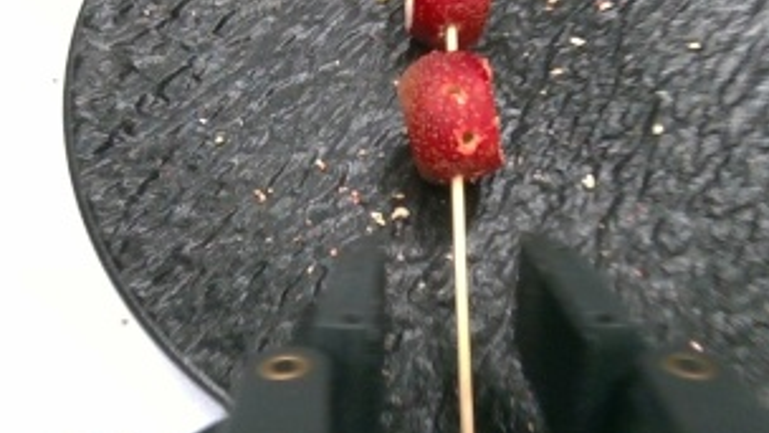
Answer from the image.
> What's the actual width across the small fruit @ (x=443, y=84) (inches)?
0.6in
